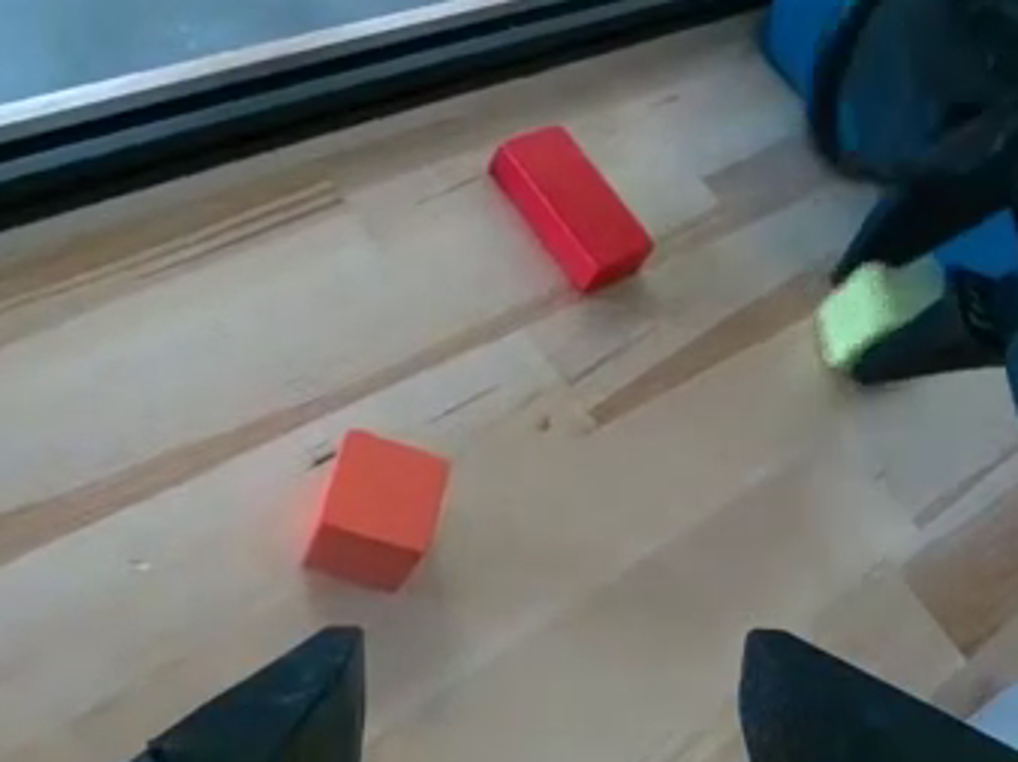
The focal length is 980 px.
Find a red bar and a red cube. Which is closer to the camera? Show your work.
Red bar: pixel (567, 206), depth ≈ 34.7 cm
Red cube: pixel (377, 513), depth ≈ 25.5 cm
Depths: 25.5 < 34.7
Closer: red cube
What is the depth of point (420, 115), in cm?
36.1
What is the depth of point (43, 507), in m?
0.260
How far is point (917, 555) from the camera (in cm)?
34.6
